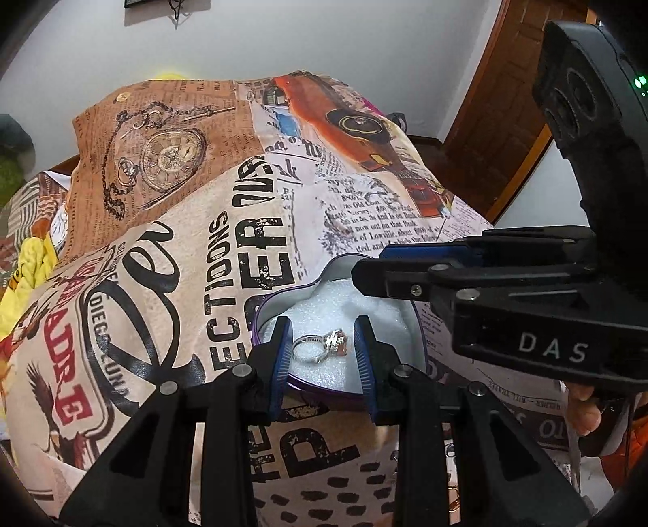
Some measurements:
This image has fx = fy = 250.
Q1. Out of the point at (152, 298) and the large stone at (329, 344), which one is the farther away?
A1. The point at (152, 298).

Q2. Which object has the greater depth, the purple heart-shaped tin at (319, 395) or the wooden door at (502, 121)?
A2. The wooden door.

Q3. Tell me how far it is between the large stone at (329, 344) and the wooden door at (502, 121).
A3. 202.8 centimetres.

